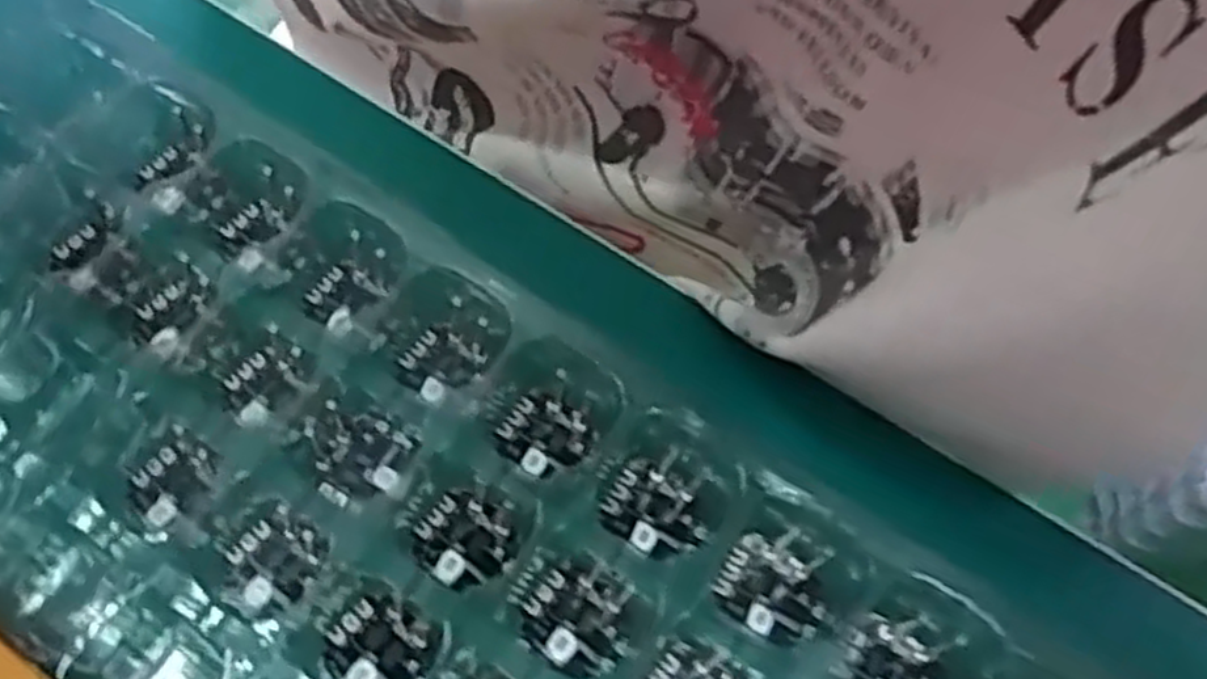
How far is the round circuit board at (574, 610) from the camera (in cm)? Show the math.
Edges: (574, 555), (574, 678)
True size ≈ 2.8 cm
Apparent size = 678 - 555 = 123 px
Focal length ≈ 1000 px
Distance = focal length · true size / apparent size = 1000 · 2.8 / 123 = 22.8 cm
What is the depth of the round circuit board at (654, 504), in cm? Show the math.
Edges: (597, 502), (724, 502)
True size ≈ 3.0 cm
Apparent size = 724 - 597 = 127 px
Distance = focal length · true size / apparent size = 1000 · 3.0 / 127 = 23.6 cm
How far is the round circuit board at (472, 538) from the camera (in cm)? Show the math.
Edges: (407, 535), (524, 535)
True size ≈ 2.7 cm
Apparent size = 524 - 407 = 117 px
Distance = focal length · true size / apparent size = 1000 · 2.7 / 117 = 23.1 cm
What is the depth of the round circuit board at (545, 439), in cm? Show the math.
Edges: (491, 434), (598, 434)
True size ≈ 2.6 cm
Apparent size = 598 - 491 = 107 px
Distance = focal length · true size / apparent size = 1000 · 2.6 / 107 = 24.3 cm
